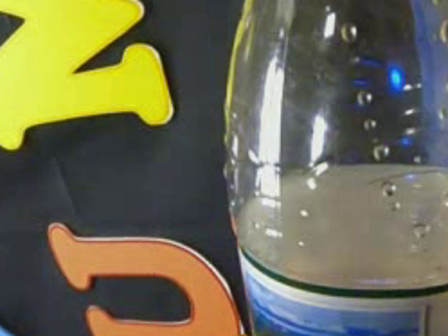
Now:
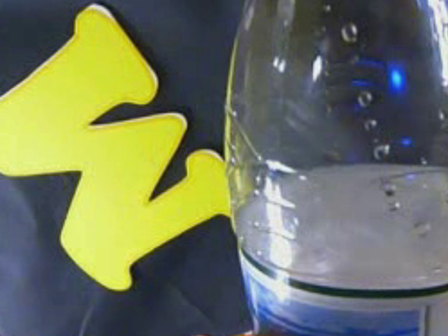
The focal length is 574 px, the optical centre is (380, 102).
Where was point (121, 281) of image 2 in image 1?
[12, 140]
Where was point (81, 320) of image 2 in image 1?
out of view
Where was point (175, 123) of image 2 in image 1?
[133, 9]
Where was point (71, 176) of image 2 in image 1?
[13, 21]
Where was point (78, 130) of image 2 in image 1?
out of view
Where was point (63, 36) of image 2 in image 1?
out of view
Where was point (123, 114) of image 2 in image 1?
out of view
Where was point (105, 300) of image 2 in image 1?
out of view
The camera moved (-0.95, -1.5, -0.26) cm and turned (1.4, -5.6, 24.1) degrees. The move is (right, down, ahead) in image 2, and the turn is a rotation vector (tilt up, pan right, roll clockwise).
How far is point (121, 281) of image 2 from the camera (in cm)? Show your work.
Match in image 1: (12, 140)
Lens distortion: too large to triangulate
Depth: about 65.4 cm
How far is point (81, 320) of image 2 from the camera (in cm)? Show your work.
Match in image 1: out of view, so can't triangulate
Depth: about 69.2 cm
